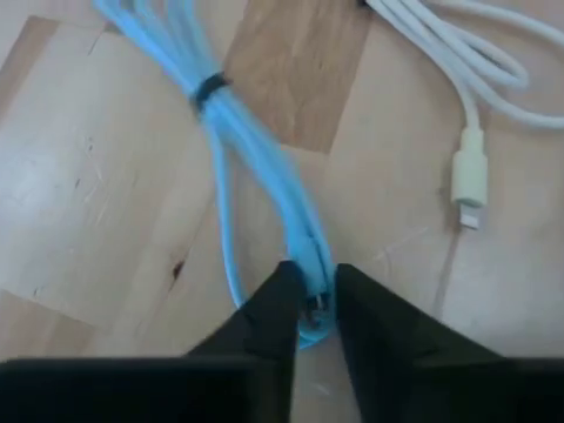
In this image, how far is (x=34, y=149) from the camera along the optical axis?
110 mm

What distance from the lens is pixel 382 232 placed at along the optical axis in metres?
0.09

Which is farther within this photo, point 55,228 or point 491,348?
point 55,228

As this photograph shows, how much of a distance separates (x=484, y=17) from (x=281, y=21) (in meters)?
0.05

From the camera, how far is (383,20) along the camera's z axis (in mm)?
102

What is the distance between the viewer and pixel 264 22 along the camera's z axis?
107 millimetres

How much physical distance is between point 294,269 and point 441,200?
3.9cm

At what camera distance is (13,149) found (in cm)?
11.1

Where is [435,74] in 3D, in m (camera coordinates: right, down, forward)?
(0.038, -0.034, 0.095)

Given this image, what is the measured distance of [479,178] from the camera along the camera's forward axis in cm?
8.9

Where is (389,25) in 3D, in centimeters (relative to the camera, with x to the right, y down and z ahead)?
(2.8, -4.9, 10.1)

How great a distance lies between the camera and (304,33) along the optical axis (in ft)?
0.34

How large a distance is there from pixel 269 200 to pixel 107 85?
0.195ft

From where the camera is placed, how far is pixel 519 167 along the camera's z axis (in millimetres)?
90

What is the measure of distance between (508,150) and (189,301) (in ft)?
0.28

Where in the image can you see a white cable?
(492,82)

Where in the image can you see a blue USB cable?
(287, 190)

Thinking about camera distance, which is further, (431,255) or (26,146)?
(26,146)

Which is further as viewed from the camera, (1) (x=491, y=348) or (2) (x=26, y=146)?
(2) (x=26, y=146)
